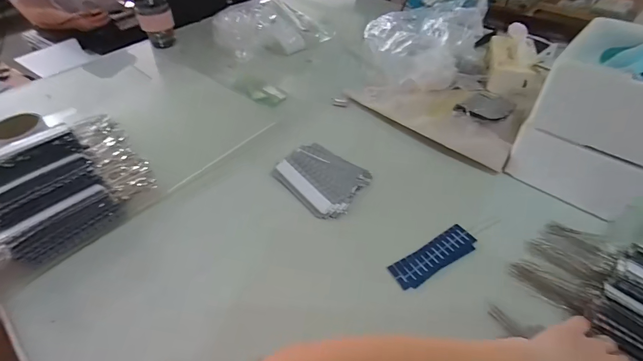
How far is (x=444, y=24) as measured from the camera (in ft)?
2.34

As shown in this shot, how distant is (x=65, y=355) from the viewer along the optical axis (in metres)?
0.41

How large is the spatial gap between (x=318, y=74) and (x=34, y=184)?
0.66 meters

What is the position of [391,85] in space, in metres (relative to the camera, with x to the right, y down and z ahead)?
(0.154, -0.209, 0.770)

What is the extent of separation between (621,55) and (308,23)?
0.70 m

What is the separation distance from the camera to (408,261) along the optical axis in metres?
0.48

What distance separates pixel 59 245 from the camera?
0.48 metres

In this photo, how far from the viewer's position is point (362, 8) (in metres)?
1.51

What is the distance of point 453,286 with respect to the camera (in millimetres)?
525

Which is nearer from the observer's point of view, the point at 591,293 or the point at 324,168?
the point at 591,293

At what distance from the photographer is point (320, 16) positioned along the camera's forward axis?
5.044 ft

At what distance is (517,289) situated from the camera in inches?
17.58

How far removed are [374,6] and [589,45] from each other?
3.665ft

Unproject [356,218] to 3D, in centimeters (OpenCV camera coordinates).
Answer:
(6.2, 6.8, 62.5)

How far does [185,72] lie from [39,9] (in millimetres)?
945

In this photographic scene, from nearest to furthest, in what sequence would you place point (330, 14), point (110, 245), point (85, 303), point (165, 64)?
point (85, 303) < point (110, 245) < point (165, 64) < point (330, 14)

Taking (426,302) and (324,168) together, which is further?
(324,168)

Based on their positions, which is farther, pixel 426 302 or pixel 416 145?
pixel 416 145

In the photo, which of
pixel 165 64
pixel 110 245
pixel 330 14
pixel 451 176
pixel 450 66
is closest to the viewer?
pixel 110 245

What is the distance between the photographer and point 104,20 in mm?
1271

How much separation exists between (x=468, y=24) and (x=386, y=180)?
0.35 metres

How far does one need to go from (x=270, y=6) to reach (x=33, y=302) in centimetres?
81.3

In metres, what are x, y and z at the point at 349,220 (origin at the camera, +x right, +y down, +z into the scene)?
(0.051, 0.072, 0.626)
